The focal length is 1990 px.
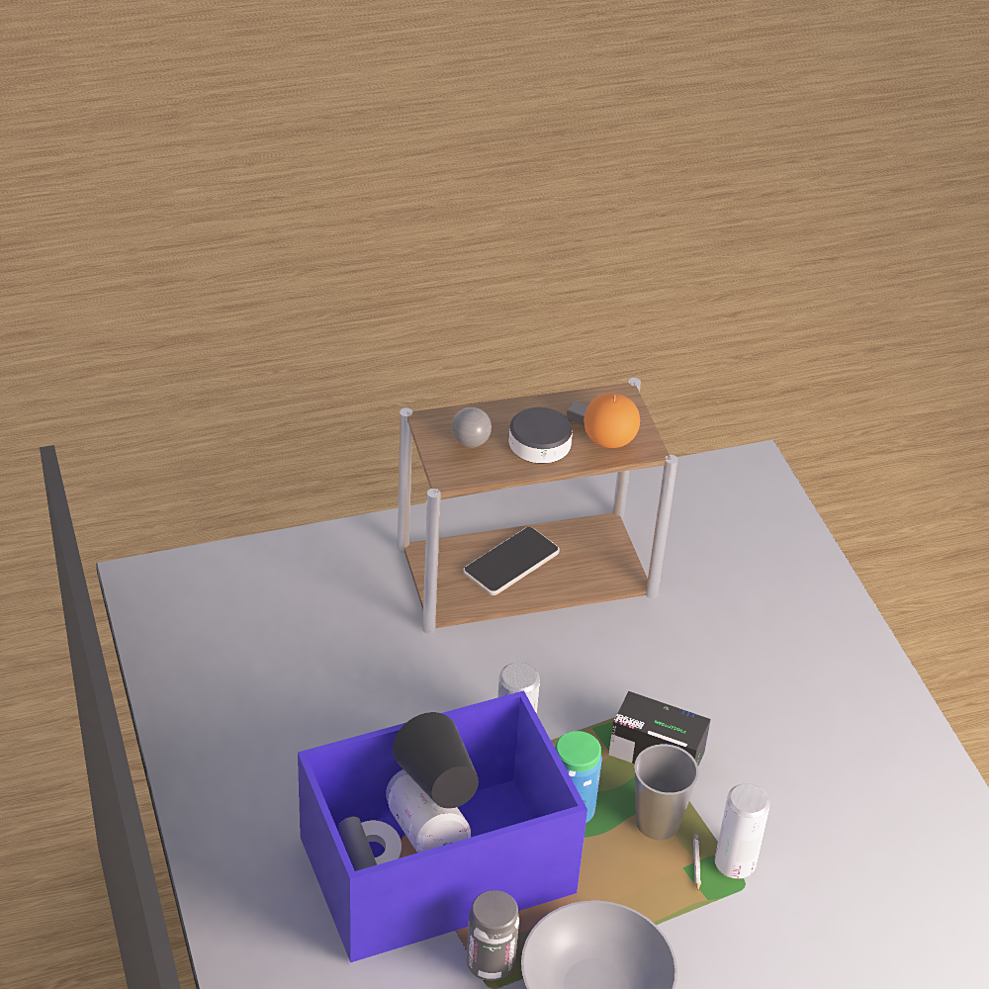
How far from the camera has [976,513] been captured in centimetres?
404.6

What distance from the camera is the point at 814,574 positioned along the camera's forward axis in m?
2.939

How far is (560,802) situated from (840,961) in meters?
0.396

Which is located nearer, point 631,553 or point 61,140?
point 631,553

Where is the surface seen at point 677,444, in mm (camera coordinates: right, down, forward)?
(384, -105, 4158)

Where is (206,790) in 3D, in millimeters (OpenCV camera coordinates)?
(-376, 387, 2593)

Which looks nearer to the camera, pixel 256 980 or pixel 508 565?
pixel 256 980

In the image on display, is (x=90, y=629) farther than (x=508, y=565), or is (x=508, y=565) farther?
(x=508, y=565)

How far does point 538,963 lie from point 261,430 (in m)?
1.942

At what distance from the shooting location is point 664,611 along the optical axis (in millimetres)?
2868

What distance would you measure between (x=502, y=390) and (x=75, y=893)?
4.927ft

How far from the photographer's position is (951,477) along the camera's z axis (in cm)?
412.4

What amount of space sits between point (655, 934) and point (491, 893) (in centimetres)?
21.5

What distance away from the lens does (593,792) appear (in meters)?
2.540

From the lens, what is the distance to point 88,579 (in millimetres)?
3794

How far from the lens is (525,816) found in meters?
2.581

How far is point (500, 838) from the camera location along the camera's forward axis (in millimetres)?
2356
